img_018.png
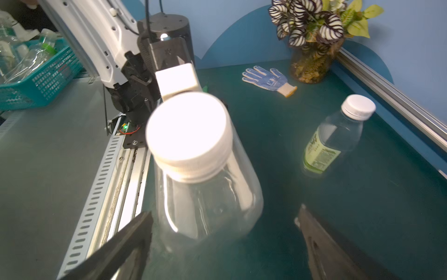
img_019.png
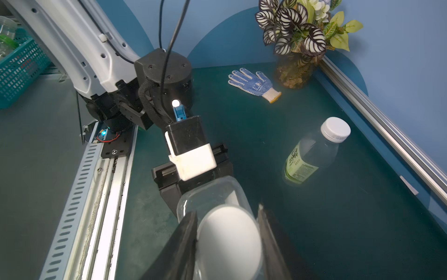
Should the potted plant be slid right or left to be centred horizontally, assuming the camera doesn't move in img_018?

left

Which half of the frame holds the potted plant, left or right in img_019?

right

